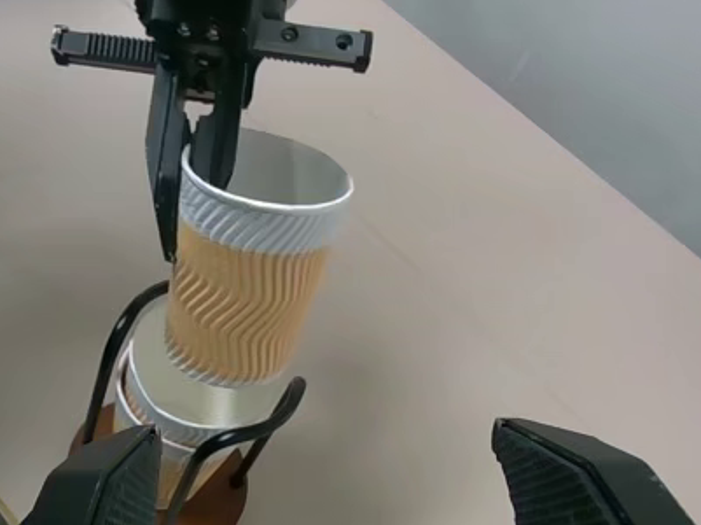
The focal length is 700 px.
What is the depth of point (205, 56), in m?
0.256
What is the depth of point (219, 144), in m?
0.263
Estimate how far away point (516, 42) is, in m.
0.901
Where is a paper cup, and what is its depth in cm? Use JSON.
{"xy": [243, 282], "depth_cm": 25.1}
